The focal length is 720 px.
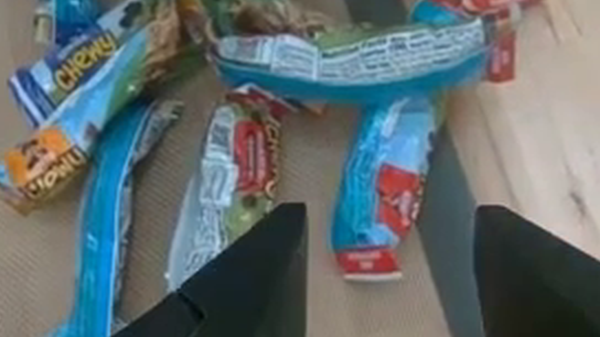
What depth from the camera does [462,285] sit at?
295 mm

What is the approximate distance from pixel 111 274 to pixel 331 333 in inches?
3.64

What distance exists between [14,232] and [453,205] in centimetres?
20.0

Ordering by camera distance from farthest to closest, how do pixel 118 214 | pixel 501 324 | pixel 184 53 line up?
pixel 184 53 → pixel 118 214 → pixel 501 324

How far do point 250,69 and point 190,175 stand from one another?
0.207 feet

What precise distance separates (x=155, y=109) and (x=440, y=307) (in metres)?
0.15

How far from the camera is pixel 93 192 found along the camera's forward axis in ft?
1.00

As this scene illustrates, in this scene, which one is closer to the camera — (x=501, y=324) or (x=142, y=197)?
(x=501, y=324)

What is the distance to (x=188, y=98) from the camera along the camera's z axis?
339 mm

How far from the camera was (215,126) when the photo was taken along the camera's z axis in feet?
0.99

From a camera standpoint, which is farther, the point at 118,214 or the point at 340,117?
the point at 340,117

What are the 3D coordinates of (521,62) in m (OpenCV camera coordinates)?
(0.099, -0.047, 0.313)

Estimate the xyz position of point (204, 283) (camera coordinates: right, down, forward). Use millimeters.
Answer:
(-10, 12, 79)

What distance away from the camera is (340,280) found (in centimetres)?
30.5

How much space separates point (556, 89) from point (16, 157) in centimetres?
23.3

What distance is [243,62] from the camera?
293mm

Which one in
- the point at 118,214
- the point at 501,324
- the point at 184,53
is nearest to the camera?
the point at 501,324

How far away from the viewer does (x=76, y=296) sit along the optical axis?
0.30 meters

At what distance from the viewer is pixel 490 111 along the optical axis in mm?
311

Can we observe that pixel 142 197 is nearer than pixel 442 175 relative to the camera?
No

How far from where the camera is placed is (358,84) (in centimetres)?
28.0

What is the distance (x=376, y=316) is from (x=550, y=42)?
142mm

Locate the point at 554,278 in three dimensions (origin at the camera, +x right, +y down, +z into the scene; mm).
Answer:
(28, 12, 79)
